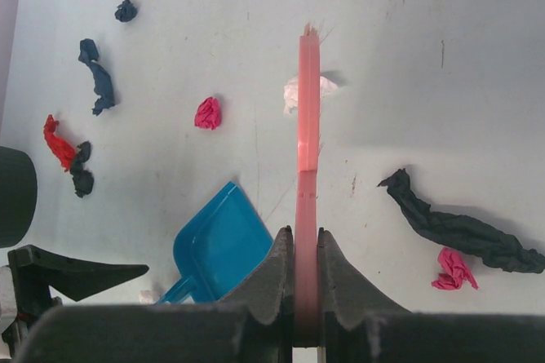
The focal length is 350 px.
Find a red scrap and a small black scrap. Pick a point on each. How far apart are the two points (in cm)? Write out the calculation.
Red scrap: at (64, 151), depth ≈ 56.0 cm
Small black scrap: at (458, 232), depth ≈ 27.9 cm
Gap across the image ≈ 52.3 cm
Depth gap = 56.0 - 27.9 = 28.1 cm
Straight-line distance = √(gap across the image² + depth gap²) = √(52.3² + 28.1²) = 59.4 cm
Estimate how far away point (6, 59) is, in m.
0.754
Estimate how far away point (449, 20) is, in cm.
30.9
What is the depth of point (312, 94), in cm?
15.4
